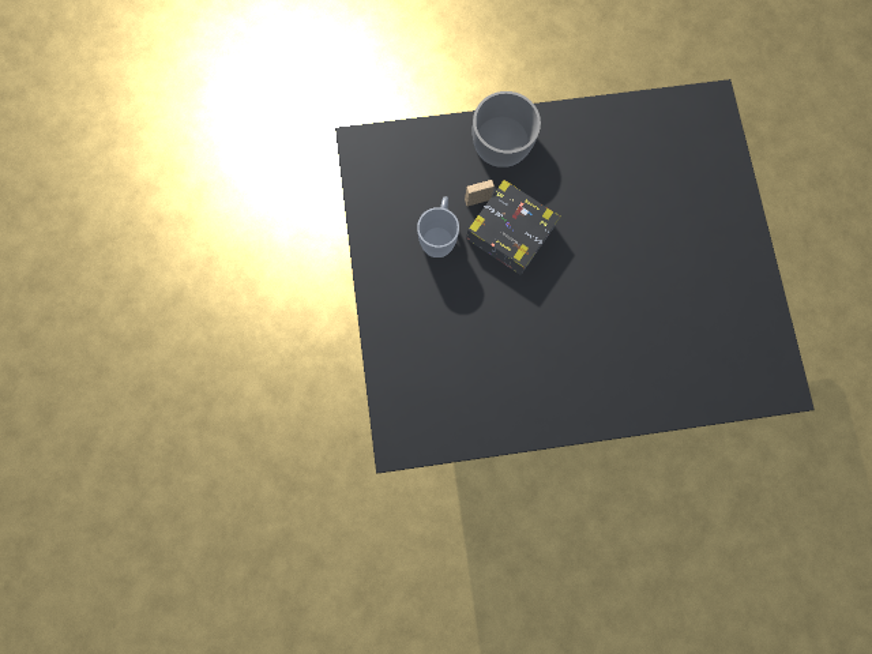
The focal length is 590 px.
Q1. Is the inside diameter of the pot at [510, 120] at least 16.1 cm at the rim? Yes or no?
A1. No.

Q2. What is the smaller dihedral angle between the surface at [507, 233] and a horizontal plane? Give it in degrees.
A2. About 0°.

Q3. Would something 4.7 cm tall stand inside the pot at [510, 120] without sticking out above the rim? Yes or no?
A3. Yes.

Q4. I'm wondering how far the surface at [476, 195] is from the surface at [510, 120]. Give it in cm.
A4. About 18.5 cm.

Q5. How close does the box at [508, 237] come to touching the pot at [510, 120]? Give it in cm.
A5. About 4.0 cm.

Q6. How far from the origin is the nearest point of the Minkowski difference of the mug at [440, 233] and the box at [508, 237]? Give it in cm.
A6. About 1.8 cm.

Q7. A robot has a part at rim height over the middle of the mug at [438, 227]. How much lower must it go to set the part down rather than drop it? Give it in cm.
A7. About 7.6 cm.

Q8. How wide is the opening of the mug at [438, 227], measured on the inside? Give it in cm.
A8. About 6.5 cm.

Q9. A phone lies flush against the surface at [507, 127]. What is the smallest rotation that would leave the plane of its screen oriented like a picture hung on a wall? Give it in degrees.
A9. About 90°.

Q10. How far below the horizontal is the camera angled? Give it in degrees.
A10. About 80°.

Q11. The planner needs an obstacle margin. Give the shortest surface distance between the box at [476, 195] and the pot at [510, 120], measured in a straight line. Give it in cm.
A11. About 4.8 cm.

